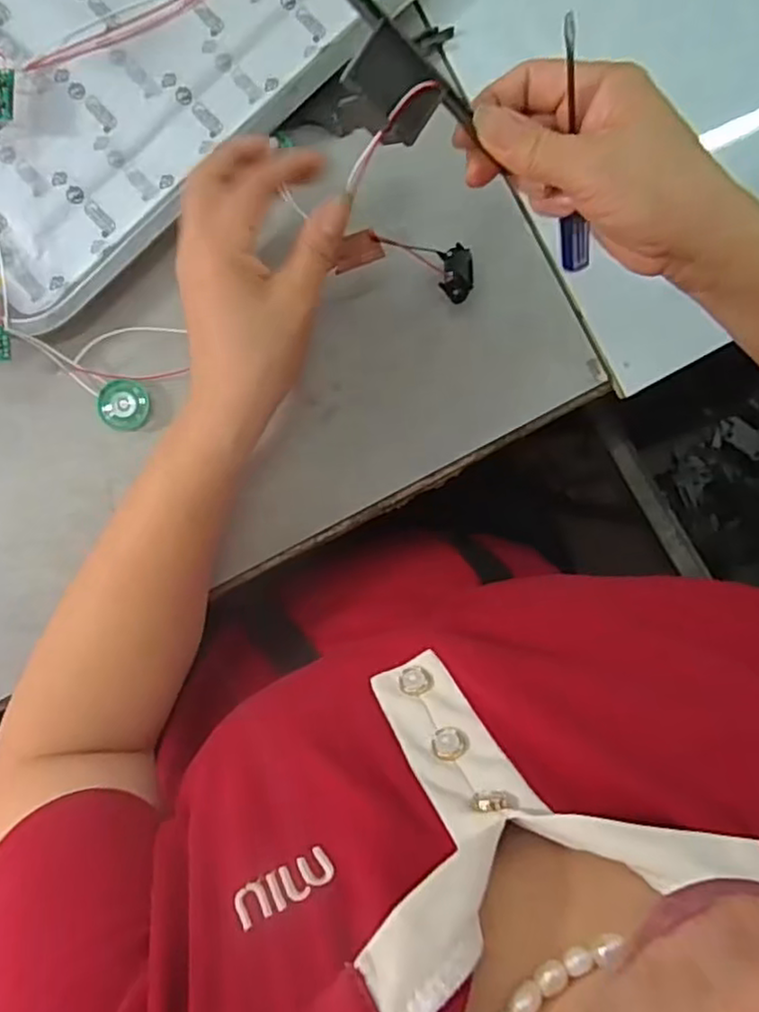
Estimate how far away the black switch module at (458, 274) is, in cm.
38.8
